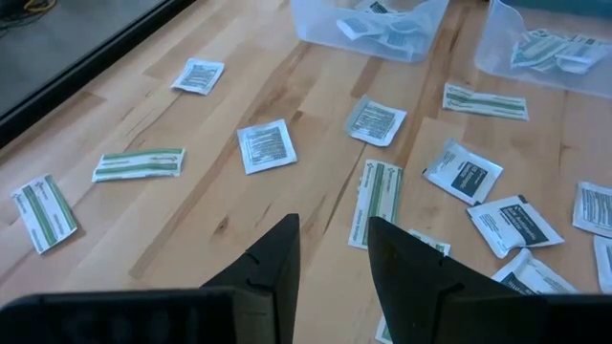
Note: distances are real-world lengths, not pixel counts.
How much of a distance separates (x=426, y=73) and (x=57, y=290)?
0.42 meters

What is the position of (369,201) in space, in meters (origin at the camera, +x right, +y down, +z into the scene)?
(0.054, 0.024, 0.275)

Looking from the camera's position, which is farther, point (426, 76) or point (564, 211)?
point (426, 76)

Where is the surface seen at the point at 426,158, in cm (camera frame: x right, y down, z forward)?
(11.4, -1.6, 30.0)

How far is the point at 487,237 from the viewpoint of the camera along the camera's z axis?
25.0 centimetres

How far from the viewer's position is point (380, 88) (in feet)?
1.19

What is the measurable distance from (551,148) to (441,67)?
15.2 cm

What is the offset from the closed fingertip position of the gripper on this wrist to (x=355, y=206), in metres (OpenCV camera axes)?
(0.031, 0.009, 0.165)

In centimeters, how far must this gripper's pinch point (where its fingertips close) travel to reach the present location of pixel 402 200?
18.1

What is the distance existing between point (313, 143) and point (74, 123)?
10.92 inches

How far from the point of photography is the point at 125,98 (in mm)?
372

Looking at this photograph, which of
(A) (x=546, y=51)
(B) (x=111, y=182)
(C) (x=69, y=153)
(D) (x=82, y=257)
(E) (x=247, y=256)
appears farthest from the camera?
(A) (x=546, y=51)

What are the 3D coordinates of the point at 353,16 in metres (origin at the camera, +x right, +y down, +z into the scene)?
(0.053, -0.187, 0.365)

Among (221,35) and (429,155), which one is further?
(221,35)

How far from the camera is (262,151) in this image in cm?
31.2

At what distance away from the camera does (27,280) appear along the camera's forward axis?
0.25 m

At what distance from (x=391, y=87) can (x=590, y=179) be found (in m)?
0.21

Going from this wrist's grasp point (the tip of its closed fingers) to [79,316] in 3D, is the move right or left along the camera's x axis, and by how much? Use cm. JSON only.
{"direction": "left", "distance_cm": 3.7}

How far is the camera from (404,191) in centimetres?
28.0

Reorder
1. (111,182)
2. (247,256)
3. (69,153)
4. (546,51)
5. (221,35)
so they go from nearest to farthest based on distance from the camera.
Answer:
(247,256) → (111,182) → (69,153) → (546,51) → (221,35)

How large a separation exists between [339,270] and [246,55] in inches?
12.10

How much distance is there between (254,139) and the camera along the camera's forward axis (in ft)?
1.05

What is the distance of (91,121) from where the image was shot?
0.35 m

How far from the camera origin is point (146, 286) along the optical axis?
242mm

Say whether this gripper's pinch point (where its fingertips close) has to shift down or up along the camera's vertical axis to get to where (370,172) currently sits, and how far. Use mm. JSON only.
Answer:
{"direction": "up", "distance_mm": 21}

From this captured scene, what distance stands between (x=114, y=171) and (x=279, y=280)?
0.31 metres

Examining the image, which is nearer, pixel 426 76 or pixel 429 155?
pixel 429 155
